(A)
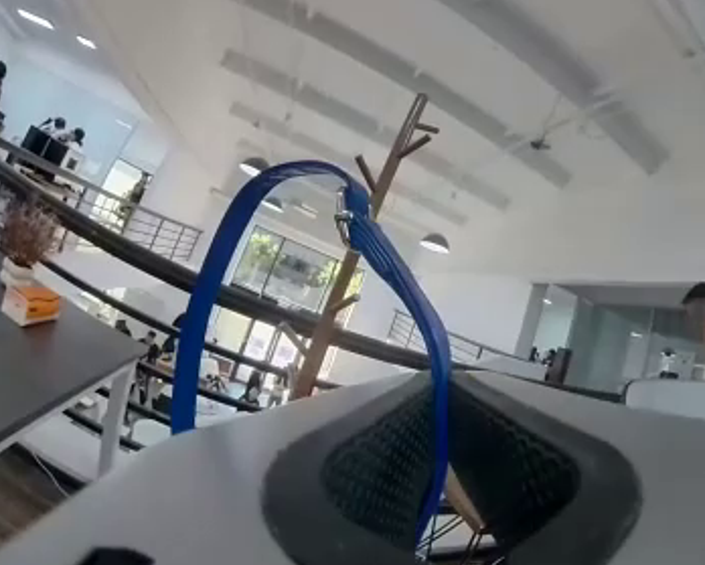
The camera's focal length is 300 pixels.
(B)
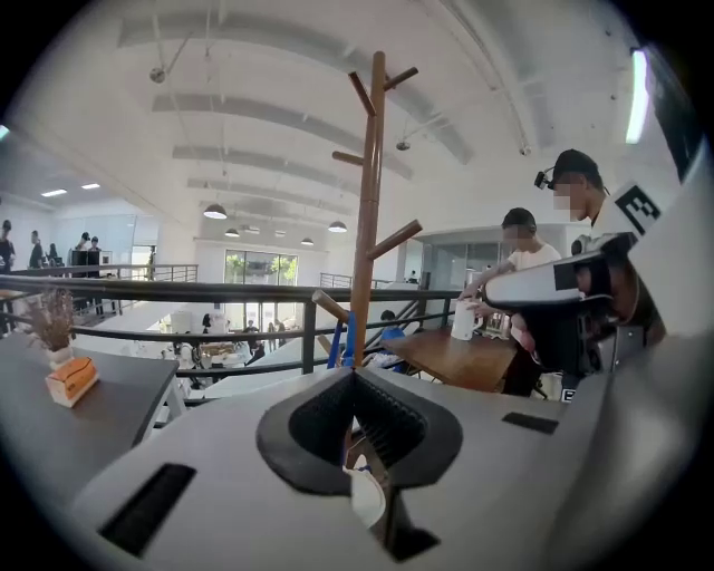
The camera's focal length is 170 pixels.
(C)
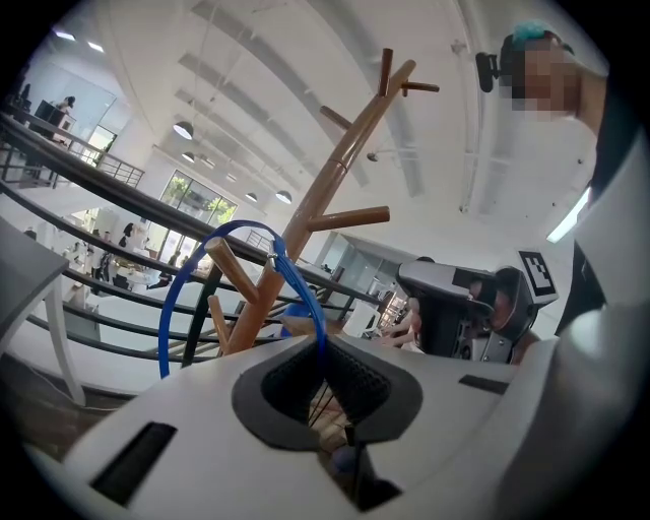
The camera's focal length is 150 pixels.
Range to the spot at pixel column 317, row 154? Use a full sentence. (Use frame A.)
From where the picture was taken, the spot at pixel column 317, row 154 is about 5.82 m away.

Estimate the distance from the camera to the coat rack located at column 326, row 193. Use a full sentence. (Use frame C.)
The image puts the coat rack located at column 326, row 193 at a depth of 0.18 m.

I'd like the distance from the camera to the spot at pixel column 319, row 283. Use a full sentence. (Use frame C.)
The spot at pixel column 319, row 283 has a depth from the camera of 1.20 m.

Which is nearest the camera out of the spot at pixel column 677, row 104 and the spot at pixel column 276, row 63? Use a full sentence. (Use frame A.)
Looking at the spot at pixel column 677, row 104 and the spot at pixel column 276, row 63, the camera sits closer to the spot at pixel column 677, row 104.

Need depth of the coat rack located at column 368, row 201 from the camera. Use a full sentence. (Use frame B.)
From the lens, the coat rack located at column 368, row 201 is about 0.25 m away.

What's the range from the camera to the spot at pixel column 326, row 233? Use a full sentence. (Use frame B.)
The depth of the spot at pixel column 326, row 233 is 6.87 m.

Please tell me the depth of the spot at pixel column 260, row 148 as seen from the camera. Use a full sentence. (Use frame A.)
Along the camera's viewing axis, the spot at pixel column 260, row 148 is 6.08 m out.

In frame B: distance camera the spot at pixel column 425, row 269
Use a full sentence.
The spot at pixel column 425, row 269 lies at roughly 5.02 m from the camera.

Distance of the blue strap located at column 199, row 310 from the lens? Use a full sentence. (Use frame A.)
The blue strap located at column 199, row 310 lies at roughly 0.12 m from the camera.

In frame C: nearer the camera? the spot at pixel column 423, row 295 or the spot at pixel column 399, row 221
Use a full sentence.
From the camera's viewpoint, the closer of the spot at pixel column 423, row 295 and the spot at pixel column 399, row 221 is the spot at pixel column 423, row 295.

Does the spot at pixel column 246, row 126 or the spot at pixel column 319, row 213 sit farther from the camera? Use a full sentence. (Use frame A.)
In terms of distance to the camera, between the spot at pixel column 246, row 126 and the spot at pixel column 319, row 213 the larger belongs to the spot at pixel column 319, row 213.

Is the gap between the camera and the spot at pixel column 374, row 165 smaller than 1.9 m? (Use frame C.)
No

